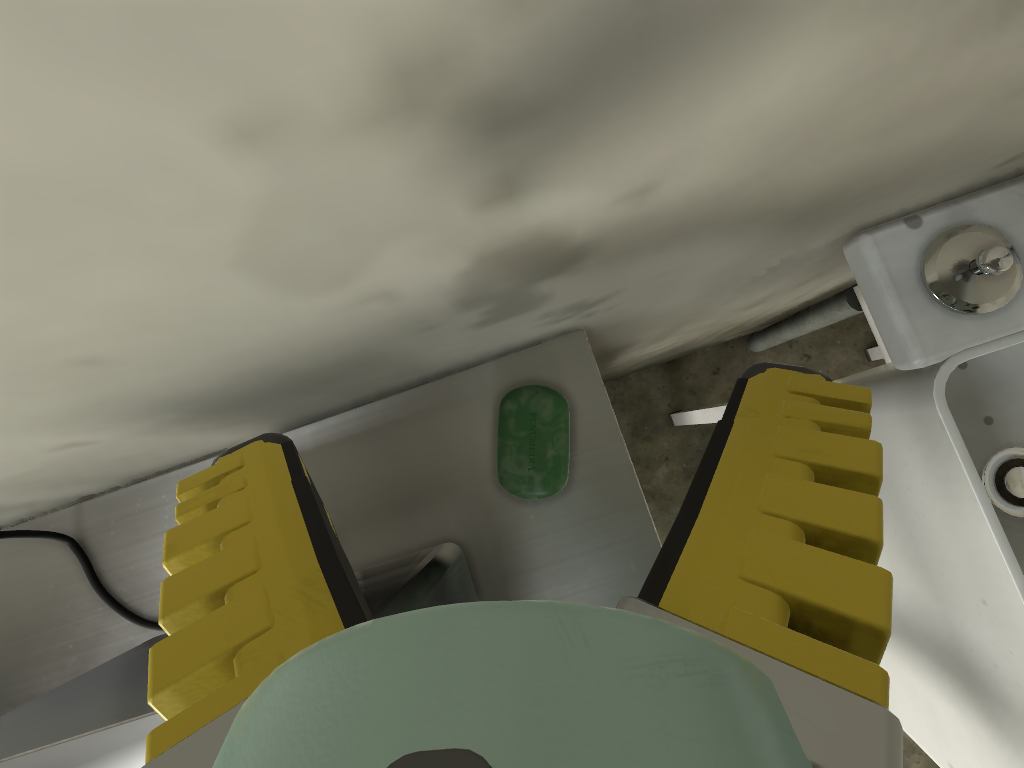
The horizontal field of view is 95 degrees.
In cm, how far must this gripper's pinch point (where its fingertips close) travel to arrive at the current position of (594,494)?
27.2

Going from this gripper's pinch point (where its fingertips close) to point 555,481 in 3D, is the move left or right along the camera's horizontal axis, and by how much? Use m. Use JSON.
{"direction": "right", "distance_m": 0.031}

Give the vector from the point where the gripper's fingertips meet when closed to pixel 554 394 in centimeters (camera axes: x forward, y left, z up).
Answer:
(24.0, -3.1, 1.0)

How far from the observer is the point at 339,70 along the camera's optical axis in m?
0.09

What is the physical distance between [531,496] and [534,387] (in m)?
0.08

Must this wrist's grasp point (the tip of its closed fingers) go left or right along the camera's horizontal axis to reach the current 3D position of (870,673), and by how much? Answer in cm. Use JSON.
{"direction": "right", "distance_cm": 3.6}

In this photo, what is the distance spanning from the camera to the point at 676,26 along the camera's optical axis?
0.10 m

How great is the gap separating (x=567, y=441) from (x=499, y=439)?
0.05 metres

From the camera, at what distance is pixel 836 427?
8.3 cm

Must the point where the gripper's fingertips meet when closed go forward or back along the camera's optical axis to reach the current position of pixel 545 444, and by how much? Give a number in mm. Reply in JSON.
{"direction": "forward", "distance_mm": 234}

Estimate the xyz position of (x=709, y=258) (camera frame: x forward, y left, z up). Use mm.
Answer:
(315, -131, 83)

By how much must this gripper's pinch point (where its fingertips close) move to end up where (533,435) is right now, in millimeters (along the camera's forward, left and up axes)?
(235, -15, -20)

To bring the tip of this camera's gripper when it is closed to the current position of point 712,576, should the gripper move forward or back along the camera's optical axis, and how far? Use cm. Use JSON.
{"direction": "back", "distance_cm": 5.5}

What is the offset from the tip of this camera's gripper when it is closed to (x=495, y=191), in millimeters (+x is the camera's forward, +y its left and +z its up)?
(29, 6, 77)

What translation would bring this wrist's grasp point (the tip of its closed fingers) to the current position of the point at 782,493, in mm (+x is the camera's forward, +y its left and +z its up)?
(-46, -40, 2)

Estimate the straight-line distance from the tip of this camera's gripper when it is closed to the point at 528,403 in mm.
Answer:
237

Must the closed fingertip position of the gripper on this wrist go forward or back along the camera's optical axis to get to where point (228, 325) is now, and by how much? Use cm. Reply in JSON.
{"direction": "forward", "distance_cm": 6.0}

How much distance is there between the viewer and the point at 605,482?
0.37 meters

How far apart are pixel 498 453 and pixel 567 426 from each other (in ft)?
0.18

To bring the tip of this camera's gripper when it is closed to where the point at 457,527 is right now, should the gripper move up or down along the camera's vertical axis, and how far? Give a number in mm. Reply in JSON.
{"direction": "down", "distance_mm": 97}
